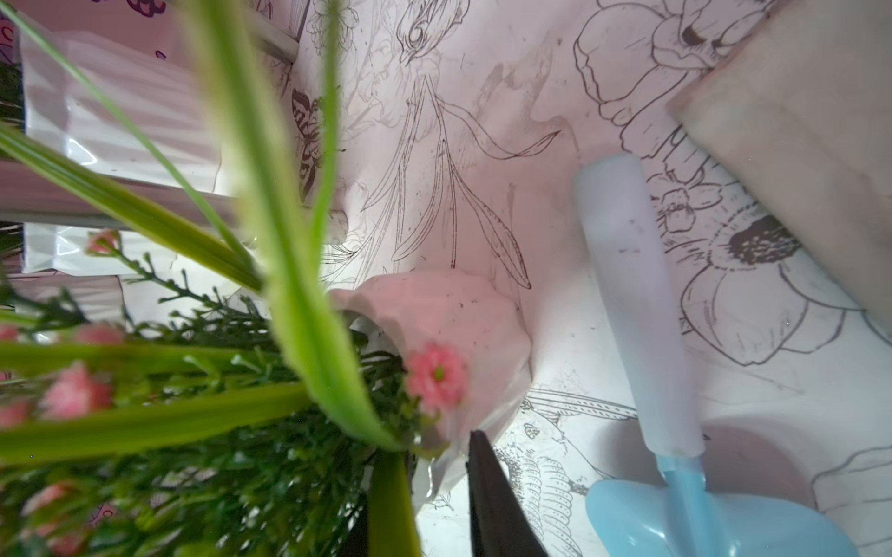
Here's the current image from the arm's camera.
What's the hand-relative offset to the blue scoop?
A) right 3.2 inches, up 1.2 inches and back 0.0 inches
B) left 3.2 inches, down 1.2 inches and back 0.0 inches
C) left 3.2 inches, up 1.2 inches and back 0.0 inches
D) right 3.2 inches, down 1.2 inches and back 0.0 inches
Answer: D) right 3.2 inches, down 1.2 inches and back 0.0 inches
